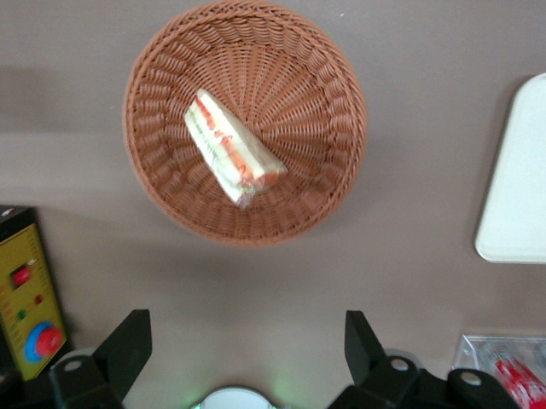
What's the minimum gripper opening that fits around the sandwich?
roughly 6.2 centimeters
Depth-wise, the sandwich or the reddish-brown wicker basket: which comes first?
the sandwich
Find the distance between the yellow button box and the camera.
roughly 49.6 centimeters
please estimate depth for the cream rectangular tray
roughly 46.4 centimeters
